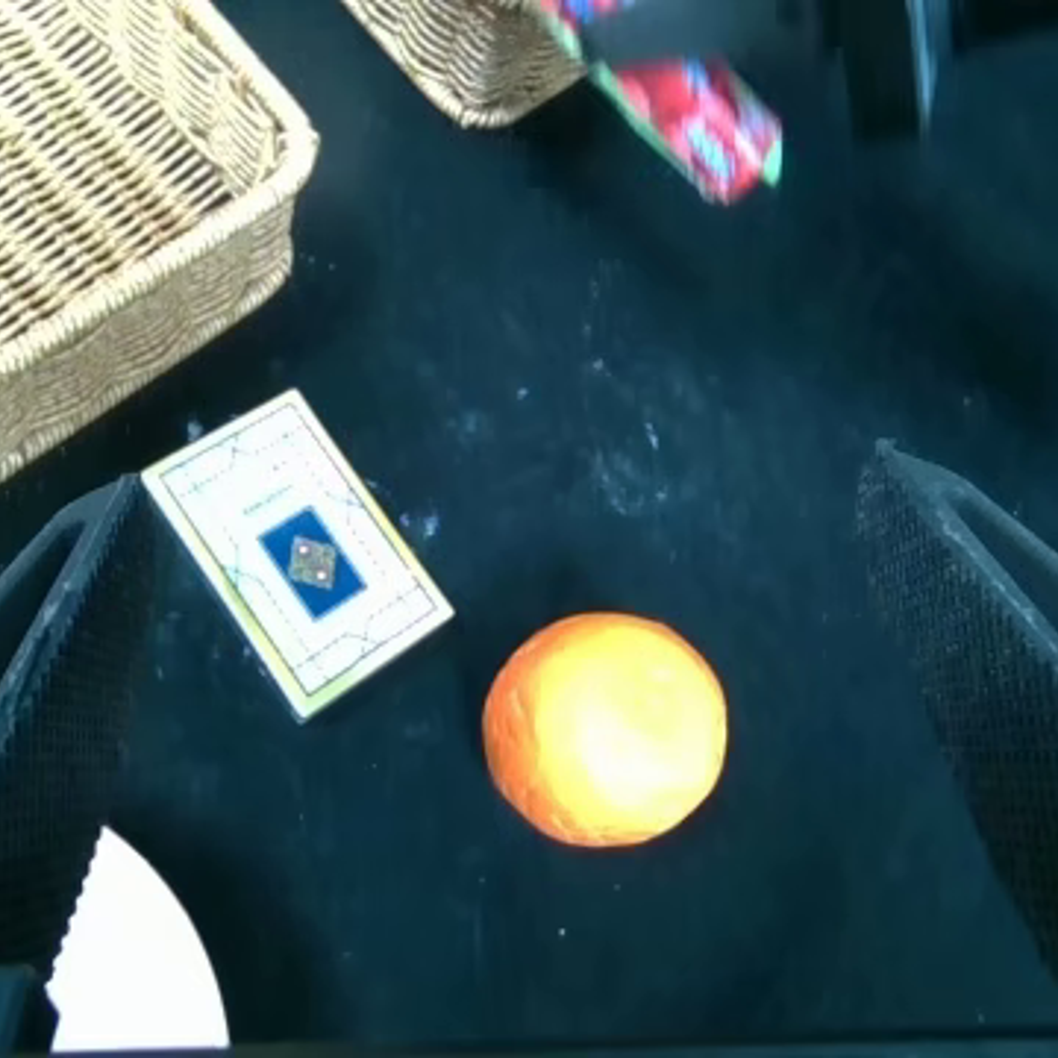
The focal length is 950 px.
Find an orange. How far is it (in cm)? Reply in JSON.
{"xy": [606, 706], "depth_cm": 26.2}
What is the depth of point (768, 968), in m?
0.317
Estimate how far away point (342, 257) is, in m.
0.364
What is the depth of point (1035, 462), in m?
0.412
